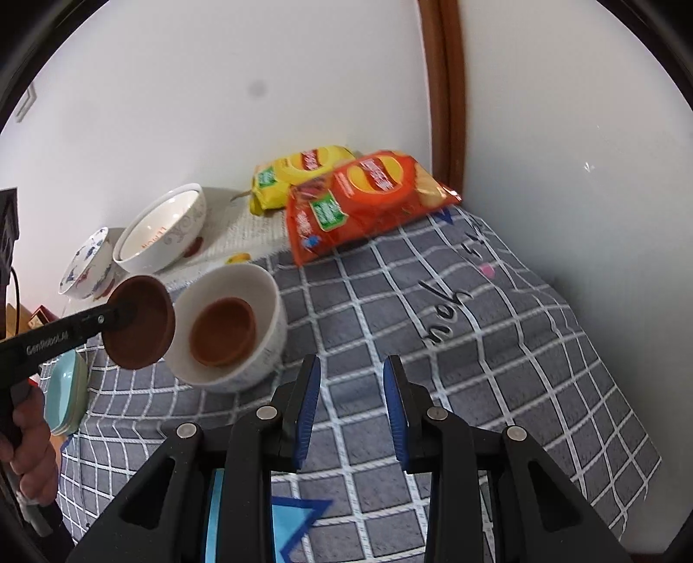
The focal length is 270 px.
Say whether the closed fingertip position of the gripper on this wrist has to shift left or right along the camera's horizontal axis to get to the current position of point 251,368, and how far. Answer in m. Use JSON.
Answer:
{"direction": "left", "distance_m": 0.074}

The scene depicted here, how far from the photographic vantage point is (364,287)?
267 millimetres

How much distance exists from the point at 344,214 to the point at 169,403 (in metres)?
0.28

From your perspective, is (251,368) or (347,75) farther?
(347,75)

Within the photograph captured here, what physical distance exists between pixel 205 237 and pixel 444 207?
36.5 cm

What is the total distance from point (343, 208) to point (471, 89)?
1.111 ft

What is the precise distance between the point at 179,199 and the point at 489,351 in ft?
1.76

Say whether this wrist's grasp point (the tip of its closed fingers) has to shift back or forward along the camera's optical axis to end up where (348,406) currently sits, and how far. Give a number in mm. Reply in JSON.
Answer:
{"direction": "forward", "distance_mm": 65}

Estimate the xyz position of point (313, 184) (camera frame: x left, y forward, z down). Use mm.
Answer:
(45, 291, -129)

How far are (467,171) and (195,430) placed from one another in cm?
56.6

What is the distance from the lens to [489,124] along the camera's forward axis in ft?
1.09

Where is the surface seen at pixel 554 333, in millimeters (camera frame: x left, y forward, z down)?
(-188, 195, 36)

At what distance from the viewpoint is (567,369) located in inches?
6.80

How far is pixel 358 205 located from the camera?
278mm

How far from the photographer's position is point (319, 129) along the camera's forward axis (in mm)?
415

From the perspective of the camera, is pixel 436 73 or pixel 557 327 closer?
pixel 557 327

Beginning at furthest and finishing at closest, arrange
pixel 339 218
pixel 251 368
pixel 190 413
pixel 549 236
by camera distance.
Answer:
pixel 549 236 → pixel 339 218 → pixel 190 413 → pixel 251 368

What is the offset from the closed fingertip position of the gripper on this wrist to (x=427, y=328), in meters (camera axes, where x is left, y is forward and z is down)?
(-0.060, 0.082, -0.009)

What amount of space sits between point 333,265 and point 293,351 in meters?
0.11

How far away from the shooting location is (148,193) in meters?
0.39

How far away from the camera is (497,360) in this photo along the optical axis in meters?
0.20

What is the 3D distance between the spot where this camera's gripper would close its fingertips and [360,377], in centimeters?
6.9

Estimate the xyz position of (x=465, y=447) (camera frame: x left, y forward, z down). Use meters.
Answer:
(-0.031, 0.060, 0.042)

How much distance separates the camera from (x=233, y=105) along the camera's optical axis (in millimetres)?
338

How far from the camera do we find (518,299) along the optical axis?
0.702ft

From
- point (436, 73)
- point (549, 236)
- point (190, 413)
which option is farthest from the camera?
point (436, 73)
